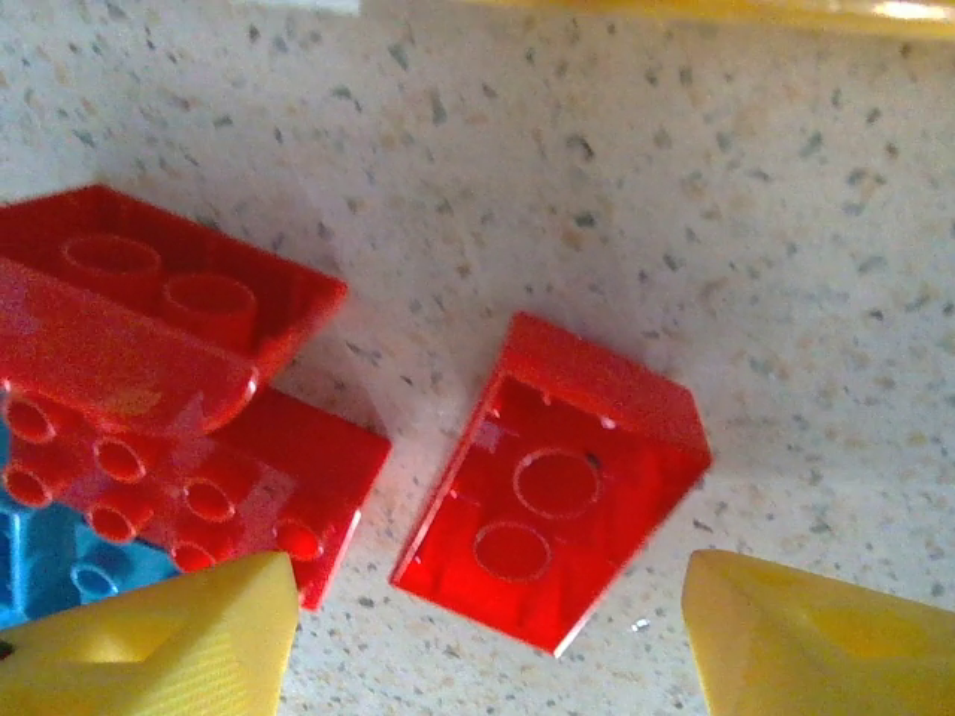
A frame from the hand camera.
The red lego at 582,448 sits 8.4 centimeters from the camera.
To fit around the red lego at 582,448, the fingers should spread 3.1 centimeters.
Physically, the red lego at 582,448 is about 5.0 centimeters in length.
